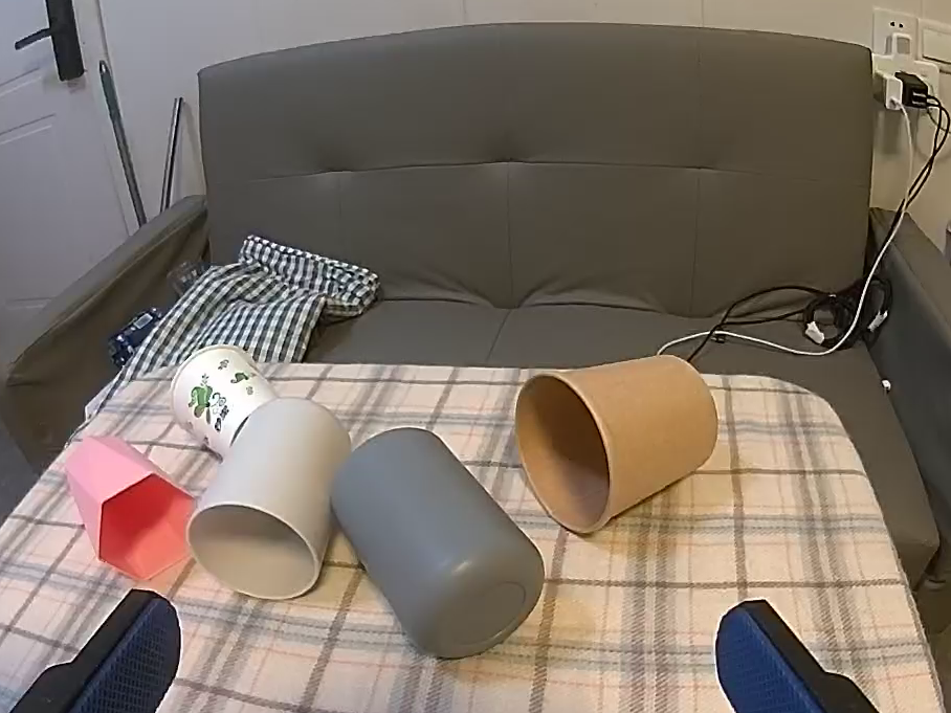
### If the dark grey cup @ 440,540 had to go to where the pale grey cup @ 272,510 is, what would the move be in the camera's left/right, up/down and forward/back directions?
Left: 3.1in, up: 0.3in, forward: 0.9in

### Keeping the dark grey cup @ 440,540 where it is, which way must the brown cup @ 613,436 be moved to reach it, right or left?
Left

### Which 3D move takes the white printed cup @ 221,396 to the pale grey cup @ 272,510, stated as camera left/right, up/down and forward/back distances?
Right: 2.4in, down: 2.2in, back: 3.8in

